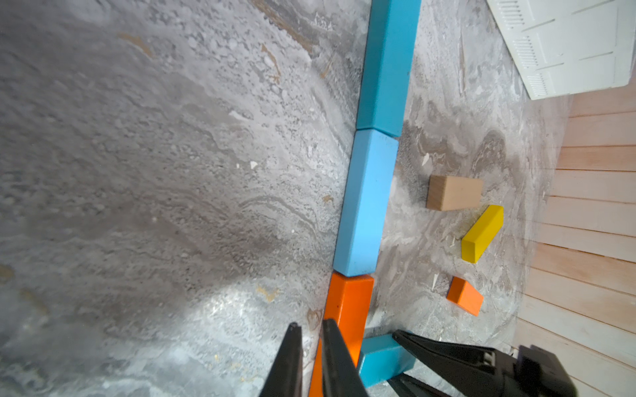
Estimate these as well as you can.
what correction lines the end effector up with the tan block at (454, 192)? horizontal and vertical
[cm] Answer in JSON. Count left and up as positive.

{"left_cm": -13, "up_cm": 0}

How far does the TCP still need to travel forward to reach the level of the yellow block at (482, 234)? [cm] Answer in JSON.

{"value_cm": 16}

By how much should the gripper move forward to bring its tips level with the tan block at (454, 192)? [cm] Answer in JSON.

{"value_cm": 13}

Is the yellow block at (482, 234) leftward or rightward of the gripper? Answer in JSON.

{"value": "right"}

